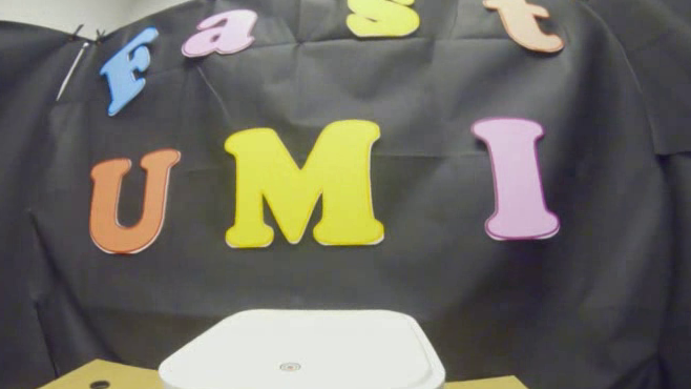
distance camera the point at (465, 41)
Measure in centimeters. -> 72.8
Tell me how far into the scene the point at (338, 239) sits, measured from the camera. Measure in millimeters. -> 677
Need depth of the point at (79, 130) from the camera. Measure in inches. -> 32.2
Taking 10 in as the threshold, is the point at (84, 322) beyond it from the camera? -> Yes
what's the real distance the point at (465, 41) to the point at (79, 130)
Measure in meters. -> 1.148
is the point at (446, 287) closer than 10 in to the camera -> No
